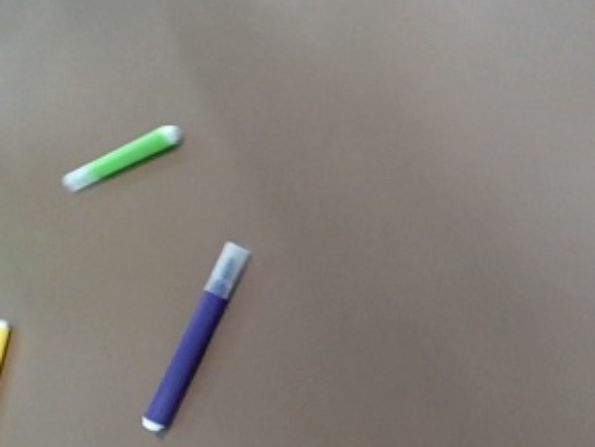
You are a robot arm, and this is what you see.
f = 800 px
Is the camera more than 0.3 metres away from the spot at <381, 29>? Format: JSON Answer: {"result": true}
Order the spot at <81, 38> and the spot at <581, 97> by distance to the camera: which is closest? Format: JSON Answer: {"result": "spot at <581, 97>"}
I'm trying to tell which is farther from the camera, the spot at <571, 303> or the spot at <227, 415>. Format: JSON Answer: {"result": "spot at <227, 415>"}
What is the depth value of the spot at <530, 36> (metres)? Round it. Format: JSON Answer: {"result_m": 0.44}
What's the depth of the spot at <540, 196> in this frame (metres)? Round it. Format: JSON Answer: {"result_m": 0.40}
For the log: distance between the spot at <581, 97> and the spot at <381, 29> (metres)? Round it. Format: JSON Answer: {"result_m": 0.16}
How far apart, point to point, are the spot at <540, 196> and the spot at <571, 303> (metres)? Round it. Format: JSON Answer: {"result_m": 0.06}
